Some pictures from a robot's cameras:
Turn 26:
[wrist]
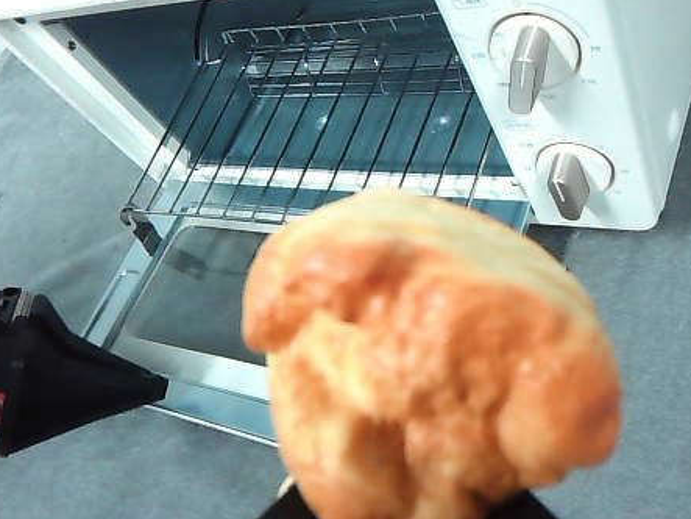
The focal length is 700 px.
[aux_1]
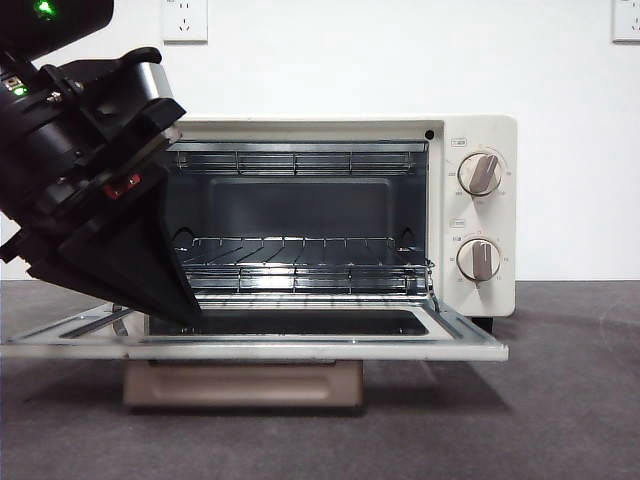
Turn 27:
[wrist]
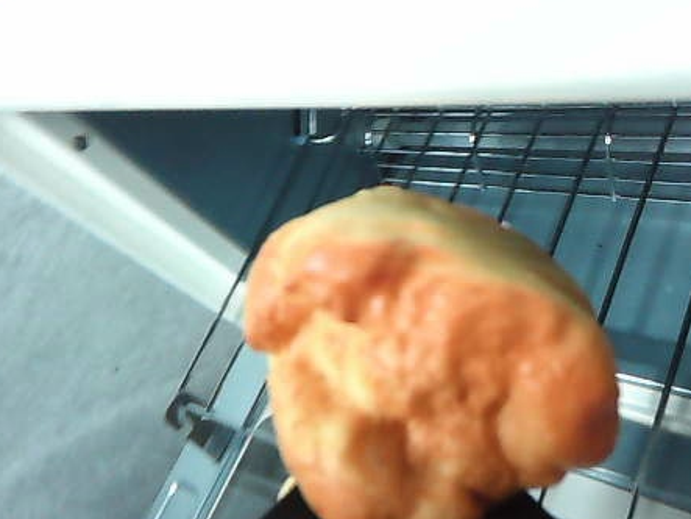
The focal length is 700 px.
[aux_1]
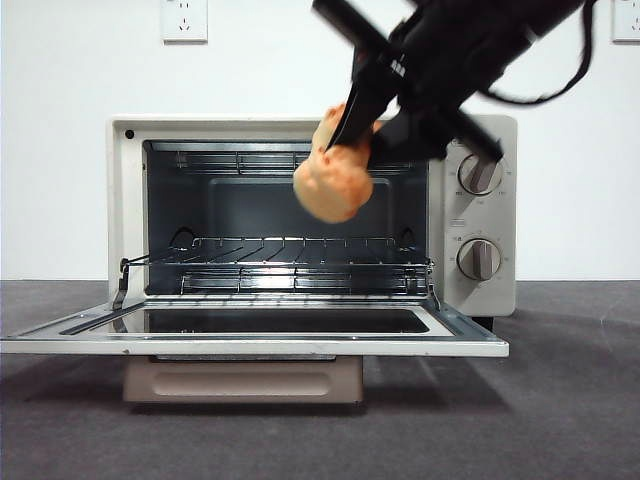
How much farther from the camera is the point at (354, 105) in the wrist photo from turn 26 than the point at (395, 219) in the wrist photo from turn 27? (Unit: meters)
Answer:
0.433 m
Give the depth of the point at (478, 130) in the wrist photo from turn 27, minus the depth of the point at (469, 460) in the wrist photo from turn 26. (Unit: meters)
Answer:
0.274 m
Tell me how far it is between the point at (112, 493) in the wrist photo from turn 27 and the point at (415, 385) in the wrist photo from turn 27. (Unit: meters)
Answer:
~0.365 m
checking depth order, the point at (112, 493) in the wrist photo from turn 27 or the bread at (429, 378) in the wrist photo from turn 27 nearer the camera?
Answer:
the bread at (429, 378) in the wrist photo from turn 27
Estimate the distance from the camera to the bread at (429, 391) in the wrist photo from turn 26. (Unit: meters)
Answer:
~0.078 m
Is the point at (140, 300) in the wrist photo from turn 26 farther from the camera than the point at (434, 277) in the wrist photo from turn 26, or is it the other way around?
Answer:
the point at (140, 300) in the wrist photo from turn 26
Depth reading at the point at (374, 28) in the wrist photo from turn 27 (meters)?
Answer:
~0.114 m
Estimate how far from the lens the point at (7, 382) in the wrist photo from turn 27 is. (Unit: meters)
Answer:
~0.522 m
